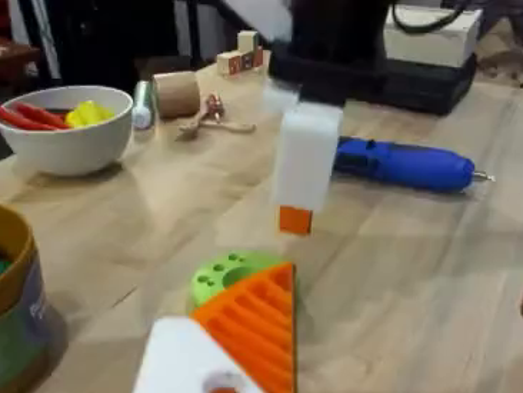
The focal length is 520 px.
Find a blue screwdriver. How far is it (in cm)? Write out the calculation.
Pixel: (429, 169)
Edges: (411, 188), (417, 145)
Apparent size = sqrt((417 - 411)**2 + (188 - 145)**2) = 43 px
Real size ~ 4.7 cm
Depth = focal length * real size / apparent size = 520 * 4.7 / 43 = 56.8 cm
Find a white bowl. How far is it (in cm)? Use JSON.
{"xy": [70, 153], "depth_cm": 56.4}
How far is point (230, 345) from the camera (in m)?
0.154
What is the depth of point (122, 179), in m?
0.611
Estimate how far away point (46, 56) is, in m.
2.594
